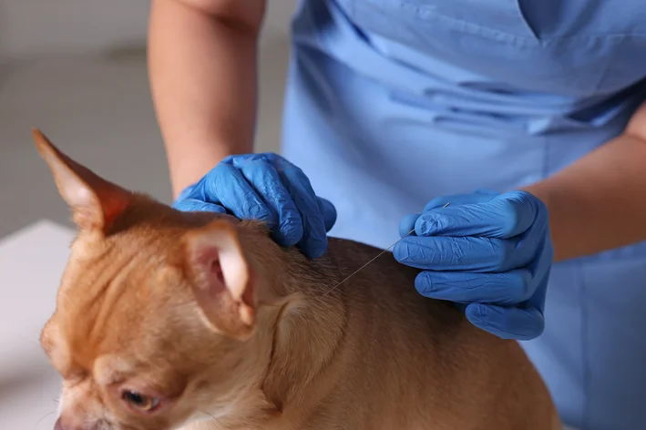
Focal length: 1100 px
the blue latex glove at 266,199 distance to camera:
0.642 m
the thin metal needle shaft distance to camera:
0.654 m
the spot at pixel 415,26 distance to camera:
0.786 m
